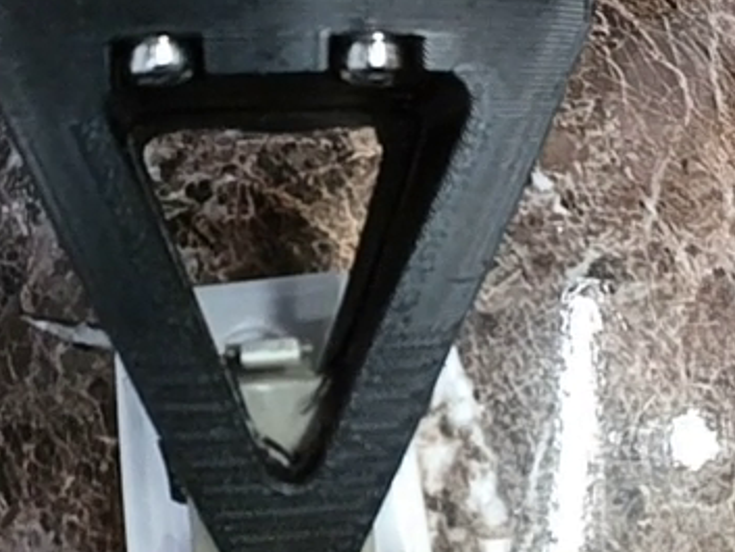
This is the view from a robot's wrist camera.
**Question:** Give me the depth of the surface at 482,388. Give it in cm. Answer in a sentence.
**Answer:** From where the picture was taken, the surface at 482,388 is about 13.7 cm away.

**Question:** What is the range offset of the surface at 265,217 behind the surface at 359,463? Give it in cm. Answer in a sentence.
**Answer:** The extra depth of the surface at 265,217 over the surface at 359,463 is 6.8 cm.

**Question:** What is the direct line distance between the surface at 298,44 and the surface at 265,217? Give it in cm. Answer in a sentence.
**Answer:** The distance from the surface at 298,44 to the surface at 265,217 is 8.8 cm.

**Question:** Tell me if the surface at 400,507 is nearer to the camera than 20 cm. Return a boolean.
**Answer:** True

**Question:** how far away is the surface at 171,103 from the surface at 32,346
Give it in cm. Answer in a sentence.
**Answer:** The real-world distance between the surface at 32,346 and the surface at 171,103 is approximately 8.1 cm.

